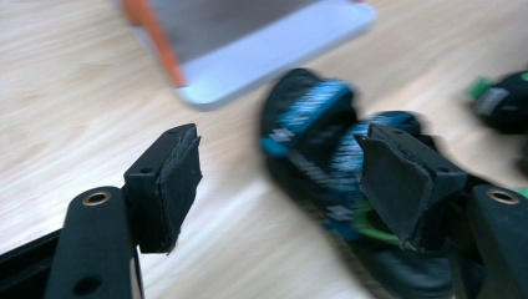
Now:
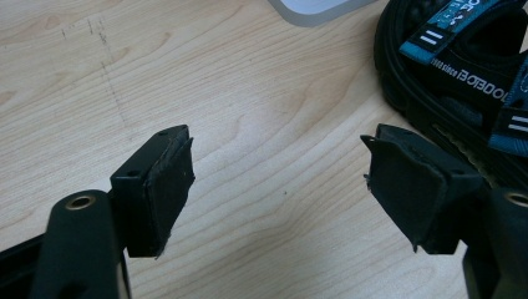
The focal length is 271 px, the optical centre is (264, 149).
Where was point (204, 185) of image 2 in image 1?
hidden
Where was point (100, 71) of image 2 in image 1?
[12, 170]
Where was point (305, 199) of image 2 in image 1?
[195, 279]
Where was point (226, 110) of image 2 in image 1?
hidden
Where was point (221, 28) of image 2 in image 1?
[130, 118]
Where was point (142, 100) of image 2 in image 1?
[52, 195]
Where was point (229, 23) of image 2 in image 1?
[139, 112]
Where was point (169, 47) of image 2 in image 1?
[82, 141]
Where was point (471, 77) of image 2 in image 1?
[313, 168]
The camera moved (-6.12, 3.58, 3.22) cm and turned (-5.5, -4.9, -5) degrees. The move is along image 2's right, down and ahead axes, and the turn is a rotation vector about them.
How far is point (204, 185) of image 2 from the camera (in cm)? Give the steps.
Match in image 1: hidden, so can't triangulate
Depth ~ 16.3 cm
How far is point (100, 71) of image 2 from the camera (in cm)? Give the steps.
Match in image 1: (12, 170)
Lens distortion: small
Corrected for the turn = (12, 170) rotated by (5.5, 4.9, 5) degrees = (52, 124)
Disparity in y = 124 - 71 = 53 px
Pixels from centre = 124 - 149 = -25 px
Depth = (focal length * move down - pixels from centre * move ahead) / disparity = (271 * 3.58 - (-25) * 3.22) / 53 = (970.18 - (-80.5)) / 53 = 1050.68 / 53 = 19.8 cm
